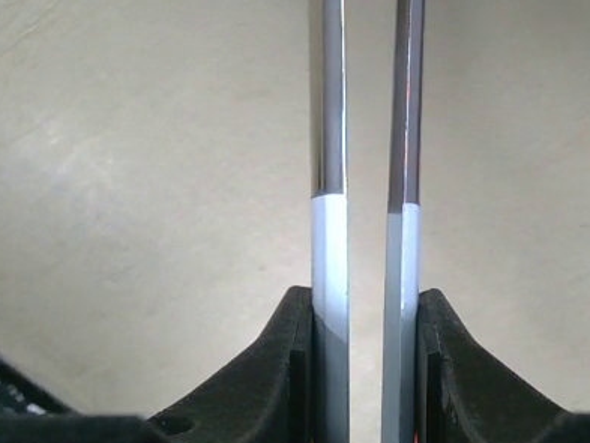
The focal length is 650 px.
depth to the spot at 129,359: 12 inches.
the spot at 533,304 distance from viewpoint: 11 inches.
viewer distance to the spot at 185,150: 11 inches.
